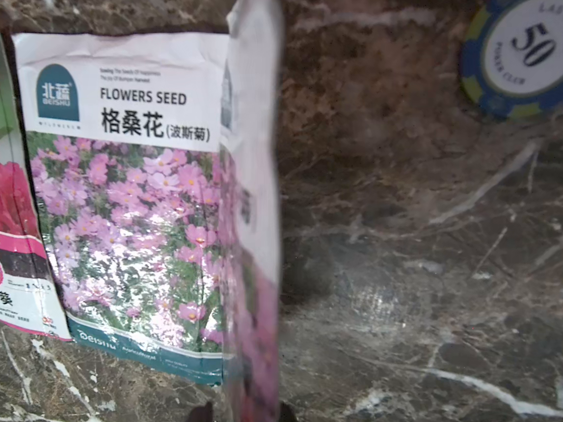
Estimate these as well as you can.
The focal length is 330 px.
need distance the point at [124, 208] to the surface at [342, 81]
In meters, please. 0.11 m
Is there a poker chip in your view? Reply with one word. Yes
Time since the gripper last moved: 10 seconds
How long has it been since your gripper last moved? It has been 10 seconds since my gripper last moved.
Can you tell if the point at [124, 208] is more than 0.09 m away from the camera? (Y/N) Y
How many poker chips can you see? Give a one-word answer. One
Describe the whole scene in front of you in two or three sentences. I see a dark brown marbled surface with pale veins running through it. On the left are flower seed packets, one showing pink blossoms, with another packet seen nearly edge-on and blurred beside it. A blue and yellow poker chip is partly visible in the upper right corner.
